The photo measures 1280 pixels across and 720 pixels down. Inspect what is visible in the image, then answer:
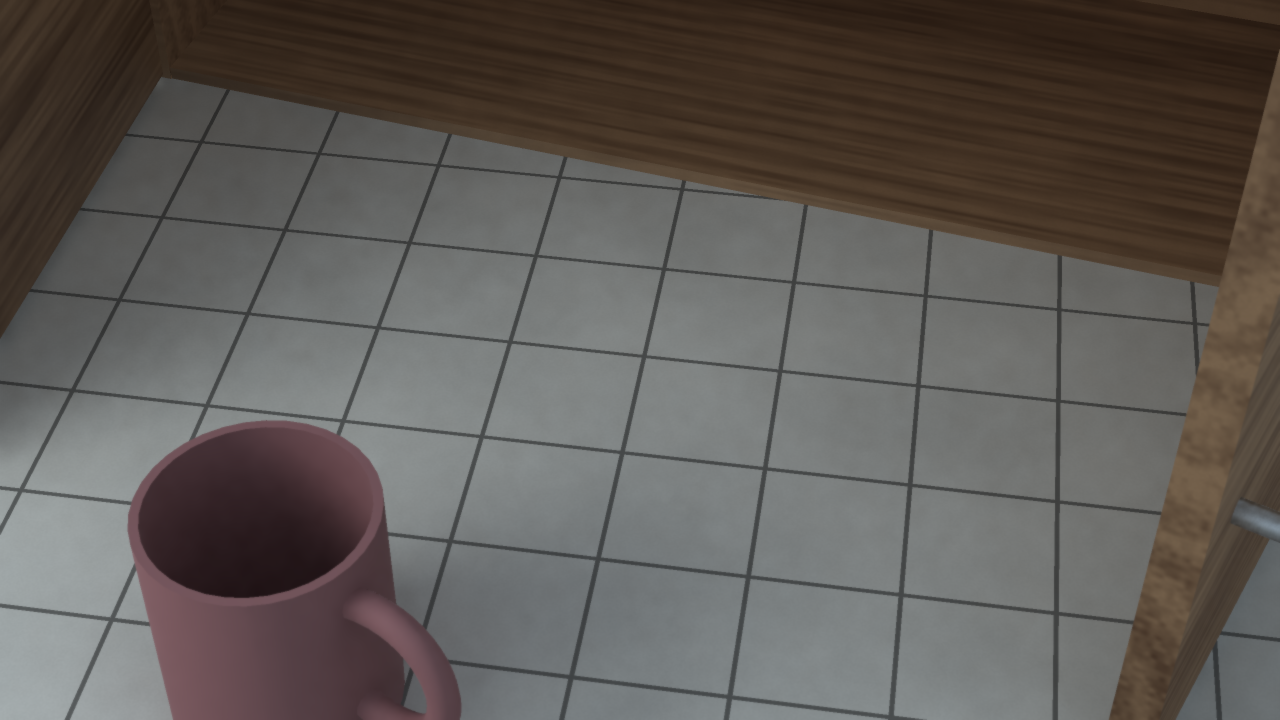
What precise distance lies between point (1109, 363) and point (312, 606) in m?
0.331

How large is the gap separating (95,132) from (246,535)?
0.821ft

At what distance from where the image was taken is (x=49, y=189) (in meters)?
0.793

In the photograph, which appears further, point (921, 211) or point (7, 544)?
point (921, 211)

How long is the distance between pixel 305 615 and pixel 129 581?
13.0cm

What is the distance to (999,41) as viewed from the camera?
907 millimetres

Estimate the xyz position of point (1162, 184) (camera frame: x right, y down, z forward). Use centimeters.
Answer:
(21.1, -7.1, 83.3)

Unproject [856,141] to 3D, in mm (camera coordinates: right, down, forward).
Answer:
(89, -90, 853)

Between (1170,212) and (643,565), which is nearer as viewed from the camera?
(643,565)

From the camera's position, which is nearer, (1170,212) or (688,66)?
(1170,212)

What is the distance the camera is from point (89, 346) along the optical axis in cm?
76.8

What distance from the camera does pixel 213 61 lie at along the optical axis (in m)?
0.894

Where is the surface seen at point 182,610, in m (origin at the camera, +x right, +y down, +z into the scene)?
(-0.128, 0.070, 0.577)

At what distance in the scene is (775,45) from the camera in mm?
904

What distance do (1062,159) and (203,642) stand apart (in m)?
0.427

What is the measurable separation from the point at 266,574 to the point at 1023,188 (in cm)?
34.9

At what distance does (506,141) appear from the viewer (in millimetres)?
859

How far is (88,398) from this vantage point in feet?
2.454

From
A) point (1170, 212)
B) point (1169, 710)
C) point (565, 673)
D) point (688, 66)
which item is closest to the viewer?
point (1169, 710)

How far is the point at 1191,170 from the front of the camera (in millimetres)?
840

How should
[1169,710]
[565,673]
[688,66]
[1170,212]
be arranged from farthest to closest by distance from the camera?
1. [688,66]
2. [1170,212]
3. [565,673]
4. [1169,710]

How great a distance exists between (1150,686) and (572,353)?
0.263 metres

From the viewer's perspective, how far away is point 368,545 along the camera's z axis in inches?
23.06
